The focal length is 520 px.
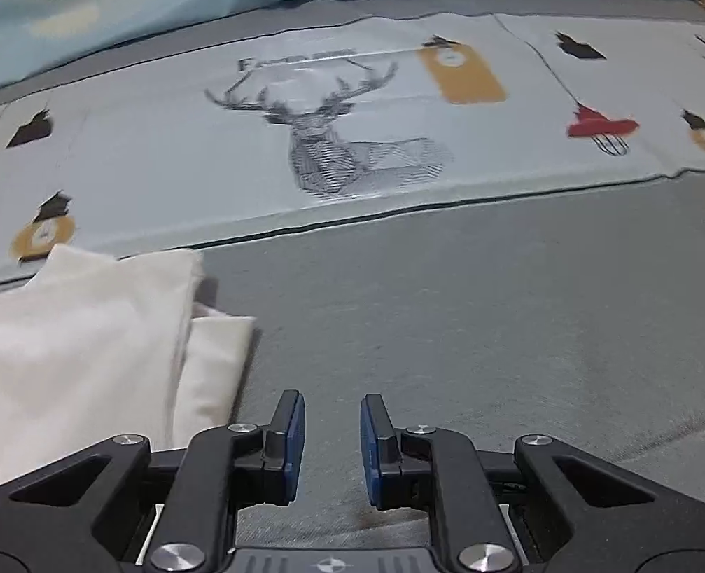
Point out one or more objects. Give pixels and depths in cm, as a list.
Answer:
- deer-print strip [333, 141]: 41.4 cm

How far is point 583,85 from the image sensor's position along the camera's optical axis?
18.29 inches

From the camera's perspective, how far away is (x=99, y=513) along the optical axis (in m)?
0.063

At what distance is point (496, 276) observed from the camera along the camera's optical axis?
321mm

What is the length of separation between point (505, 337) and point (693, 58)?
52.1 centimetres

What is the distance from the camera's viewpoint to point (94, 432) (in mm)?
249

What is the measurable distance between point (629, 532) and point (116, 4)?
0.788m

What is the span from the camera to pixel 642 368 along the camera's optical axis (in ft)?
0.892

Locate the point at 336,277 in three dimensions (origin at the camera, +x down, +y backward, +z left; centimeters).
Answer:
(-0.6, -32.5, 1.0)

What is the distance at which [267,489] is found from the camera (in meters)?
0.094

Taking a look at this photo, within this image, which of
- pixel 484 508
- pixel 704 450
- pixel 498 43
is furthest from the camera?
pixel 498 43

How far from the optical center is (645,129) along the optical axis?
16.50 inches

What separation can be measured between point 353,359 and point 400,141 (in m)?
0.203

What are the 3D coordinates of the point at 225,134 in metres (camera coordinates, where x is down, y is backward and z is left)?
(-0.131, -0.431, 0.109)

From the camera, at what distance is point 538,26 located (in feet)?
1.812

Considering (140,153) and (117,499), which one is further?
(140,153)

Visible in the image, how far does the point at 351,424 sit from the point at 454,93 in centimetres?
32.7

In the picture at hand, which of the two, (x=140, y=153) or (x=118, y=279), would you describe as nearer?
(x=118, y=279)
